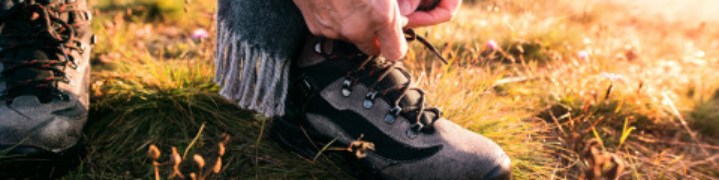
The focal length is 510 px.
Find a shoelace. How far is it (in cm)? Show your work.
Location: (394, 89)
Edges: (319, 45), (438, 119)
Size in pixels = sqrt((438 - 319)^2 + (119 - 45)^2) = 140 px
Physical size ≈ 17.0 cm
Distance = focal length * physical size / size in pixels = 510 * 17.0 / 140 = 61.9 cm
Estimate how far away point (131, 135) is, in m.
0.712
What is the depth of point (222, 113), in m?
0.775
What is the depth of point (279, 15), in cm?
59.7
